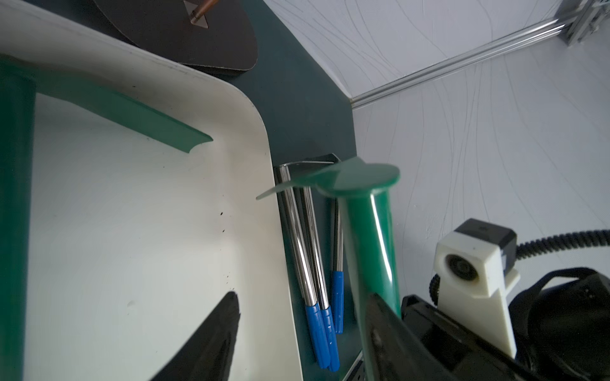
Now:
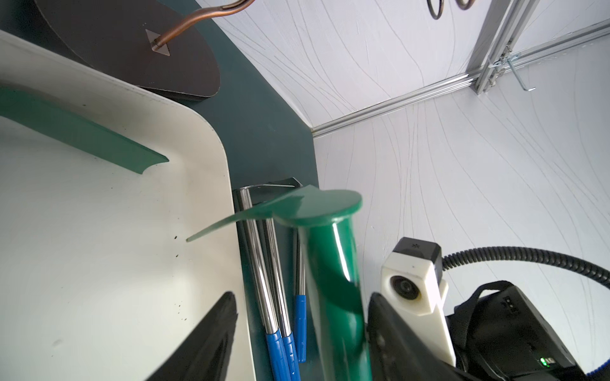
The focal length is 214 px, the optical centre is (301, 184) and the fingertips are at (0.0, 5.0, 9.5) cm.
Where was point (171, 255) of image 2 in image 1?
[218, 230]
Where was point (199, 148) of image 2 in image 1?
[241, 125]
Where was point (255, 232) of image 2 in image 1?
[294, 208]
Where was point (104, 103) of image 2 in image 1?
[150, 83]
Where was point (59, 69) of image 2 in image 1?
[108, 50]
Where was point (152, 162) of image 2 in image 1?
[197, 141]
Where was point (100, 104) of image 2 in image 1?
[147, 85]
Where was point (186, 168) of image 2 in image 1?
[230, 147]
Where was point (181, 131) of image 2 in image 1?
[223, 109]
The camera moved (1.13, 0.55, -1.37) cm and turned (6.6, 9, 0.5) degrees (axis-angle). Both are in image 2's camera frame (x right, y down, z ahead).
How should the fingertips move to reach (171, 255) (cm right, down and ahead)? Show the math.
Match in image 1: (218, 230)
Lens distortion: small
Without the rotation = (218, 230) rotated by (-6.6, -9, -0.5) degrees = (173, 262)
Parallax in y = 262 − 255 = 7 px, too small to triangulate
Depth by eye ≈ 24.6 cm
Right of the camera ≈ -15.0 cm
Down from the camera ≈ 7.7 cm
Offset = (right, down, depth) − fingertips = (-15.0, 7.7, 24.6) − (0.0, 5.0, 9.5) = (-15.0, 2.7, 15.1) cm
Would closing now pinch that exact spot? no
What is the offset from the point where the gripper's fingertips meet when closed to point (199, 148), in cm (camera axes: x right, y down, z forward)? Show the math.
Match in image 1: (241, 125)
Lens distortion: small
Without the rotation = (241, 125) rotated by (-6.6, -9, -0.5) degrees = (204, 149)
Parallax in x = 204 − 199 = 5 px, too small to triangulate
Depth by eye ≈ 25.4 cm
Right of the camera ≈ -12.1 cm
Down from the camera ≈ -4.0 cm
Offset = (right, down, depth) − fingertips = (-12.1, -4.0, 25.4) − (0.0, 5.0, 9.5) = (-12.1, -9.0, 15.9) cm
Would closing now pinch that exact spot? no
